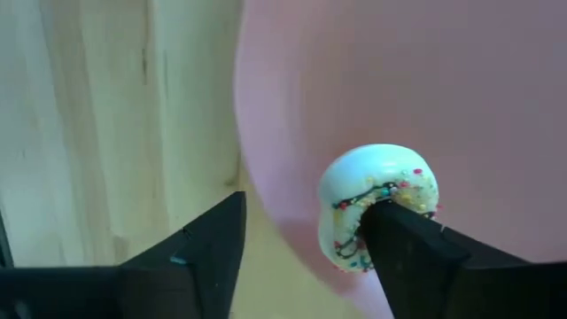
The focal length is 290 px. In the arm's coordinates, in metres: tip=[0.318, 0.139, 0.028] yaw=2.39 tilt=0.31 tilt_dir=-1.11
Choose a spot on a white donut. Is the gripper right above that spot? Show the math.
White donut: at (381, 172)
Going straight down, the gripper lands at: (317, 193)
Error right in the image ≈ 0.025 m
Error up in the image ≈ 0.019 m
Image right, in the arm's axes = (cos(yaw), sin(yaw)) = (cos(2.39), sin(2.39)) = (-0.731, 0.683)
Image up, in the arm's axes = (-sin(yaw), cos(yaw)) = (-0.683, -0.731)
Move = error right × image right + error up × image up = 0.025 × (-0.731, 0.683) + 0.019 × (-0.683, -0.731) = (-0.031, 0.003) m
Target = tip + move = (0.318, 0.139) + (-0.031, 0.003) = (0.287, 0.142) m
Distance to move = √((-0.031)² + 0.003²) = 0.031 m
Lined up (within 0.02 m)? 0.031 ≥ 0.02, so no
